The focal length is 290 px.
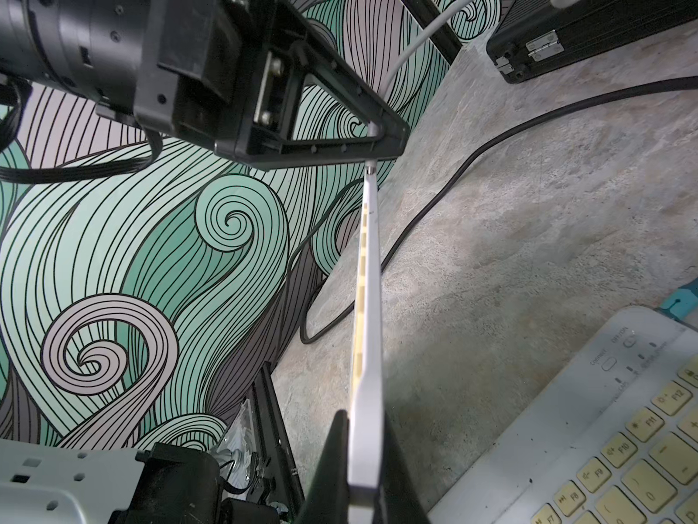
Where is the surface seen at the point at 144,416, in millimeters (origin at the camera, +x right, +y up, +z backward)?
(-347, -246, -512)

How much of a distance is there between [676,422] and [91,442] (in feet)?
2.29

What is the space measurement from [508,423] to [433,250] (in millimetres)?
187

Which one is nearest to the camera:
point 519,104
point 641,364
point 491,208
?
point 641,364

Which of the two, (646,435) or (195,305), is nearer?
(646,435)

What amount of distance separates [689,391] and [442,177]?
1.047 feet

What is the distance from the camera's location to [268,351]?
1.886ft

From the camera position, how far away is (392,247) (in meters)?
0.40

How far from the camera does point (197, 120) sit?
11.4 cm

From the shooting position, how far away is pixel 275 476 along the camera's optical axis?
1.117 feet

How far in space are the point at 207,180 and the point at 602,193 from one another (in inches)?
20.31

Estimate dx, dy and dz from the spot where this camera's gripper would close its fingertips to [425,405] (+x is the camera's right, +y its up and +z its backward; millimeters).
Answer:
(61, -62, -149)

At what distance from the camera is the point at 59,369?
1.501 ft

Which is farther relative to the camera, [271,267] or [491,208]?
[271,267]

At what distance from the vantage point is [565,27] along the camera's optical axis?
27.7 cm

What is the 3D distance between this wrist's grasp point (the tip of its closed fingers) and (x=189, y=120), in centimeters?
11.8

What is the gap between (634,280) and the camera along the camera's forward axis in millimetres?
174

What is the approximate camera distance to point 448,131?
0.46m

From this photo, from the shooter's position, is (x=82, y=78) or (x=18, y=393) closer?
(x=82, y=78)

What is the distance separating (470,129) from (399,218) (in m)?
0.15

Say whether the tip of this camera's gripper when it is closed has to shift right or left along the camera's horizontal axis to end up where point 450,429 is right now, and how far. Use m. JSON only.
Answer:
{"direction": "right", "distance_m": 0.073}

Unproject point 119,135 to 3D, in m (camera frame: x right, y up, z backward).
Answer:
(-0.337, 0.174, -0.440)

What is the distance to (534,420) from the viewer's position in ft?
0.58

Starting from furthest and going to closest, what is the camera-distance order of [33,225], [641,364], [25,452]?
[33,225] → [25,452] → [641,364]

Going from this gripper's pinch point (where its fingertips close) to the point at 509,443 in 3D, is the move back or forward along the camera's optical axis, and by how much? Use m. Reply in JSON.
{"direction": "forward", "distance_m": 0.086}

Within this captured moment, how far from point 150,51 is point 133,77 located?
3.2 cm

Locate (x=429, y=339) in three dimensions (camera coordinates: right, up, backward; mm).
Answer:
(77, -68, -277)
